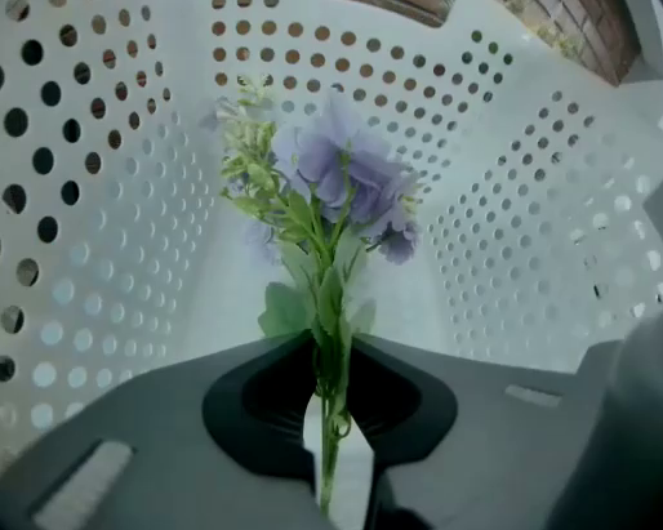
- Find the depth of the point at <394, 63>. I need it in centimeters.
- around 7.5 cm
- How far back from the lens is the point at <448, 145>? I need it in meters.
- around 0.120 m
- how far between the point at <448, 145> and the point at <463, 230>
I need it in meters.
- around 0.078 m
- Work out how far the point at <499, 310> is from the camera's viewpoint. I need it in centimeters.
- around 12.5 cm
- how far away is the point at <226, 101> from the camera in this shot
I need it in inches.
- around 3.8 in
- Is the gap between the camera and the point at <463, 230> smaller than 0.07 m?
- no
